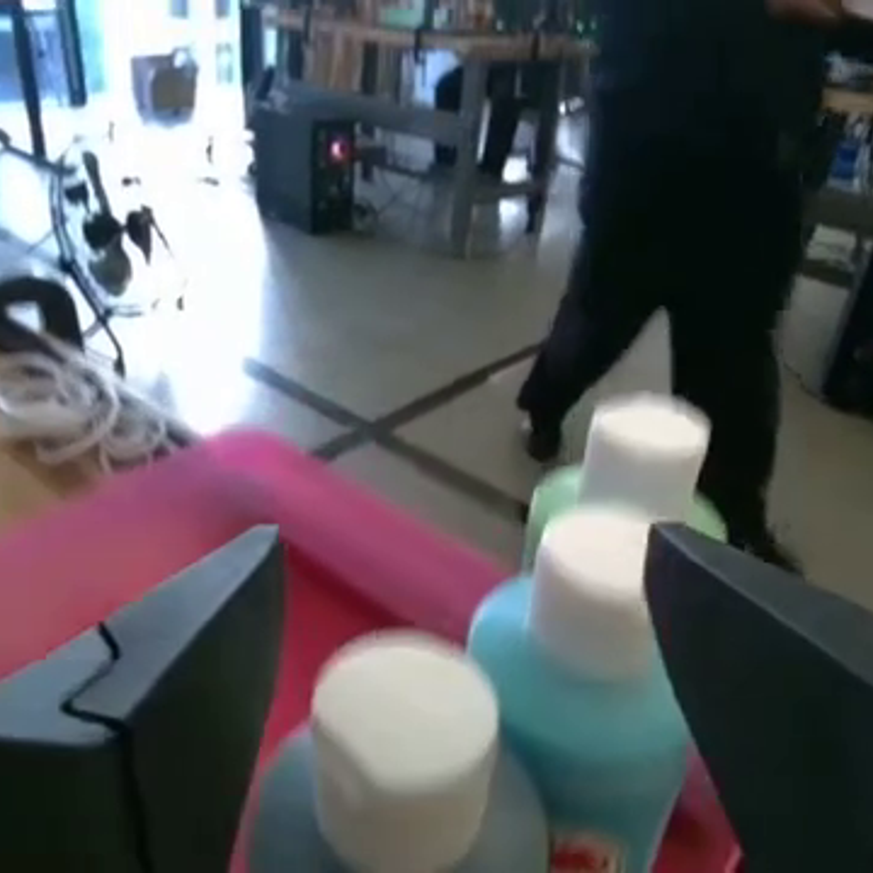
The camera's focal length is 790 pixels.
(1) After a vertical flip of this frame, where would the blue bottle located at (590, 655) appear: right or left? Format: JSON
Solution: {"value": "right"}
(2) Sorting the image centre and the blue bottle located at (590, 655) by x descending, which comes first, the centre or the object? Format: JSON
Solution: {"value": "the object"}
